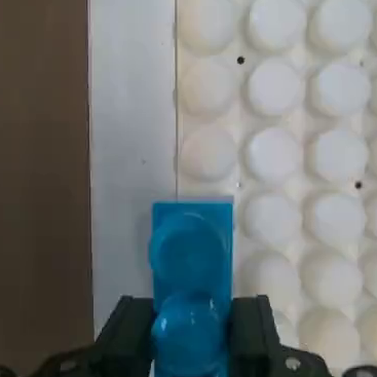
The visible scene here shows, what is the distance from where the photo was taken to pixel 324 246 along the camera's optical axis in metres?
0.193

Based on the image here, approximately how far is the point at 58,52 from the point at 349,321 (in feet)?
0.668

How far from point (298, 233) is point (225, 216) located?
0.066 m

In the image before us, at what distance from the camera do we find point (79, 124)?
0.212m

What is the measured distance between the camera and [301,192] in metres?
0.192

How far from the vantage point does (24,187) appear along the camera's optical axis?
8.63 inches

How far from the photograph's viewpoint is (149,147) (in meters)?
0.207

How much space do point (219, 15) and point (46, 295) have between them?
0.171m

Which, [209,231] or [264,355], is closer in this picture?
[264,355]

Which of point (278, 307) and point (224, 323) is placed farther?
point (278, 307)

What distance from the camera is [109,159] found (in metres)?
0.210

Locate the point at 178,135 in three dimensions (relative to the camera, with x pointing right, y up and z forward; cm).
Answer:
(-0.4, 2.6, 19.9)

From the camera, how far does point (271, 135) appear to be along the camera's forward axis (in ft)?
0.602

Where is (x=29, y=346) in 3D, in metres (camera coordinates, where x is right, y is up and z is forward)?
(-0.089, -0.089, 0.228)

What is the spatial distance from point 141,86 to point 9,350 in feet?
0.537

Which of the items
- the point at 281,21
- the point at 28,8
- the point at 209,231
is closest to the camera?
the point at 209,231

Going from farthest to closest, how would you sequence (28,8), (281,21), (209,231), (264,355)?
(28,8) → (281,21) → (209,231) → (264,355)

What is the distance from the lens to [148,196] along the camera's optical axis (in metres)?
0.210

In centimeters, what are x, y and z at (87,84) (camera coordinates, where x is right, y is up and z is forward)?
(-5.1, 5.3, 20.9)

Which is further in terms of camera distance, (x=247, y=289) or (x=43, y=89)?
(x=43, y=89)

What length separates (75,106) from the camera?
21.2cm

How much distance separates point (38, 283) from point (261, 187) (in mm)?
132

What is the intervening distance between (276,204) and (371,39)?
9.4cm
